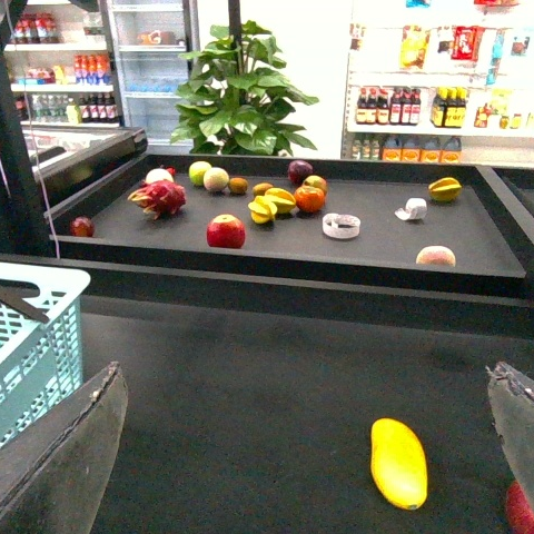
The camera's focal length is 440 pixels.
A grasp on the mango requires a jaw opening of about 6.5 cm.
End to end, the mango spans about 10.6 cm.
